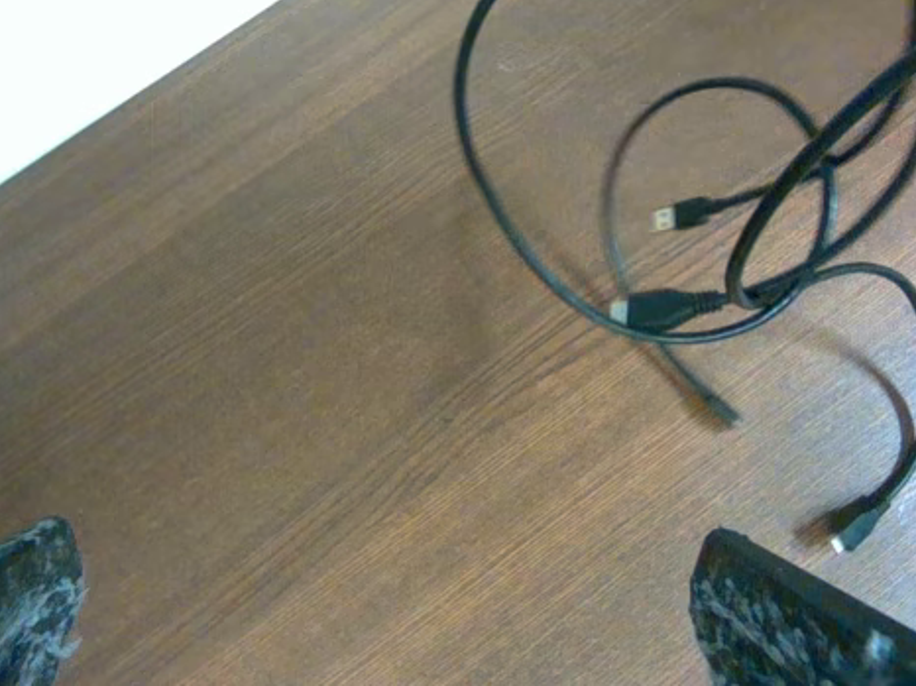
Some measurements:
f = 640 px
### fingertips to the small plug @ (x=653, y=311) under 7 inches? Return a boolean.
False

